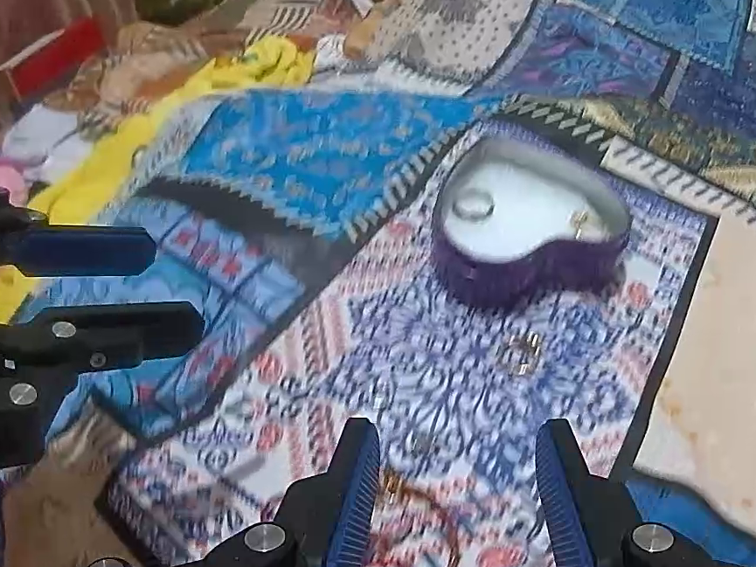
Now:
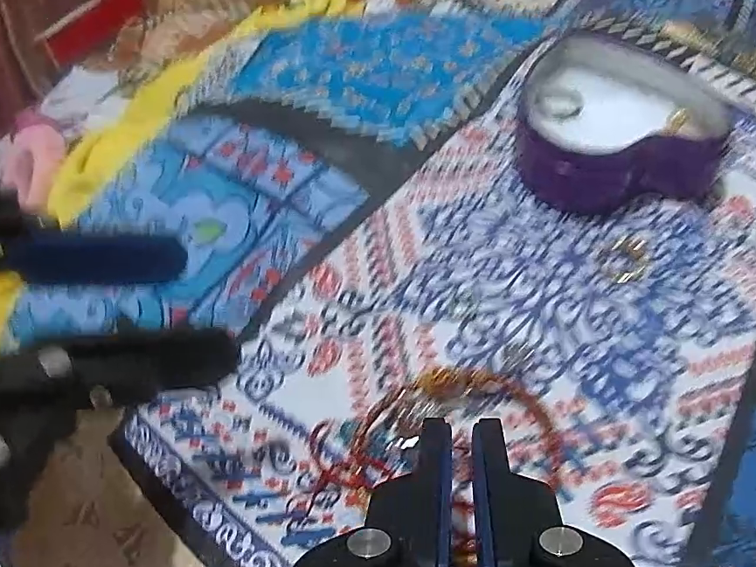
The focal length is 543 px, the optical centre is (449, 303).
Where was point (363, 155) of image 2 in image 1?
[301, 249]
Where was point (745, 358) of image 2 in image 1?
[617, 442]
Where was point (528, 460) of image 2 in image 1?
[429, 526]
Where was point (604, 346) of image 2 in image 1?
[497, 432]
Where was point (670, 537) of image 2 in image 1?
out of view
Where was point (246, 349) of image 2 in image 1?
[204, 426]
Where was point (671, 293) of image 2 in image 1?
[559, 383]
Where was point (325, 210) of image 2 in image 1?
[268, 302]
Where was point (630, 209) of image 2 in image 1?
[533, 301]
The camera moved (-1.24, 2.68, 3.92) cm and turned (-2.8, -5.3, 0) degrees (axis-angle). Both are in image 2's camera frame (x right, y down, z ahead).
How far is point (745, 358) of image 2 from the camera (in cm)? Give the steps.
Same point in image 1: (617, 442)
Lens distortion: too large to triangulate
Depth by eye: about 16.1 cm
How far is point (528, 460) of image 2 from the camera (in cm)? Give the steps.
Same point in image 1: (429, 526)
Lens distortion: too large to triangulate
Depth by eye: about 14.7 cm
